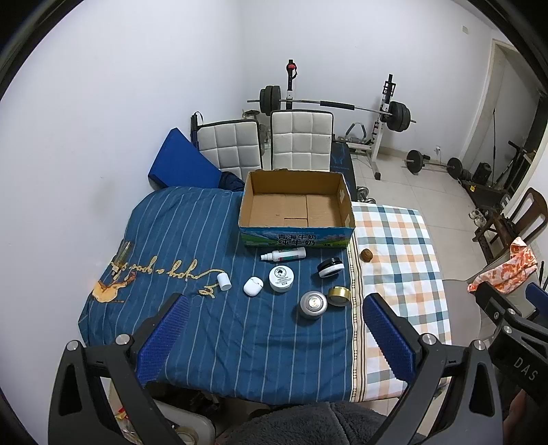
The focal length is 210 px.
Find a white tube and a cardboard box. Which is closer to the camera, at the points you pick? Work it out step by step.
White tube: pixel (284, 254), depth ≈ 60.1 cm
Cardboard box: pixel (288, 207), depth ≈ 73.5 cm
Depths: 60.1 < 73.5
Answer: white tube
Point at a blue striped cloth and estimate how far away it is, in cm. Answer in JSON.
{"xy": [242, 346], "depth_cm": 45.6}
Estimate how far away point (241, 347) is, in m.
0.455
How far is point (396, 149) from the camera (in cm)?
216.0
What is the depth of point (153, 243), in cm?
62.7
